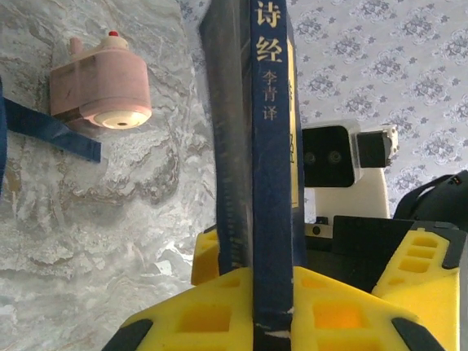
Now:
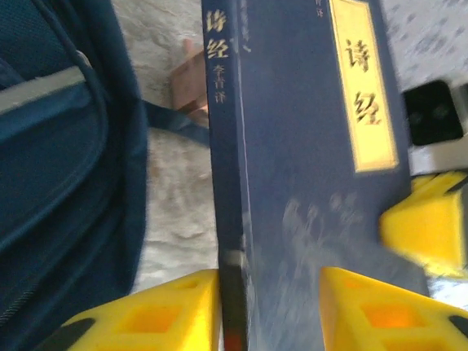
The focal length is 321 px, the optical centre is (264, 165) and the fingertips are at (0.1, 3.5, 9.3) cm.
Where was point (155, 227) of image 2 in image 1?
[7, 252]
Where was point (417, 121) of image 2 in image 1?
[311, 162]
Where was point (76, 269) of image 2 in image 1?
out of view
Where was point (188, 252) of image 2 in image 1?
[50, 280]
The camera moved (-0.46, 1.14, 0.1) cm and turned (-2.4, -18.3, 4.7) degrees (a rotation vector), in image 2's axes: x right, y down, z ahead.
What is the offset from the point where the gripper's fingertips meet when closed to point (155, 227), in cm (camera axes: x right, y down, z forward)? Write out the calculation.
In image 1: (7, 252)
Lens distortion: small, but the point shifts too little to triangulate reliably
Depth ~ 29.8 cm
Right of the camera = (x - centre x) * depth / focal length = (155 - 264) * 29.8 / 321 = -10.1 cm
Down from the camera = (y - centre y) * depth / focal length = (227 - 165) * 29.8 / 321 = 5.8 cm
Offset = (right, down, depth) - fingertips = (-10.1, 5.8, 29.8) - (0.1, 3.5, 9.3) = (-10.2, 2.3, 20.5) cm
Between the fingers? no
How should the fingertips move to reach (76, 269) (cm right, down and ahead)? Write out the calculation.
In image 1: out of view, so can't triangulate
Depth ~ 17.8 cm
Right of the camera ~ -10.6 cm
Down from the camera ~ 5.8 cm
Offset = (right, down, depth) - fingertips = (-10.6, 5.8, 17.8) - (0.1, 3.5, 9.3) = (-10.7, 2.3, 8.5) cm
Between the fingers? no
